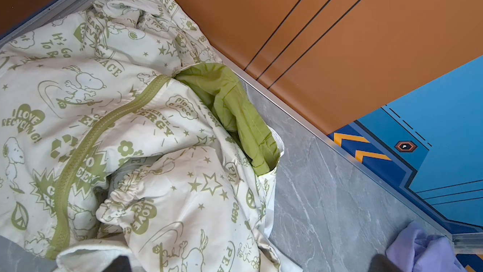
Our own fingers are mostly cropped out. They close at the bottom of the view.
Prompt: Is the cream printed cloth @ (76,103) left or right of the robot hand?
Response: left

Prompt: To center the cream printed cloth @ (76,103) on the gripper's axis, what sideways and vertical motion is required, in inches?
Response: left by 8.6 inches, then down by 0.8 inches

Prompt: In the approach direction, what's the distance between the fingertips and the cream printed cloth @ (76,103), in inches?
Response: around 9.0 inches

